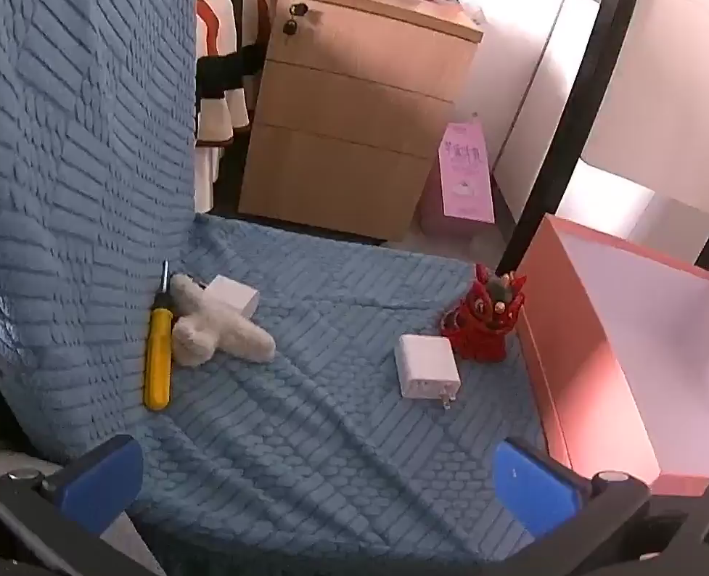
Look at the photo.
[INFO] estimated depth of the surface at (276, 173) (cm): 122
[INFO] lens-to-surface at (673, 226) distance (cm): 84
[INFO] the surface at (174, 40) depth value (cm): 42
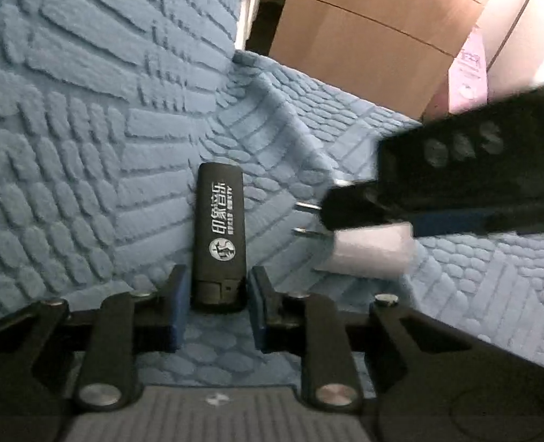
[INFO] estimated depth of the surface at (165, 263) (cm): 17
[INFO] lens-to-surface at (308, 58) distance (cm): 88
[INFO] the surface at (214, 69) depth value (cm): 23
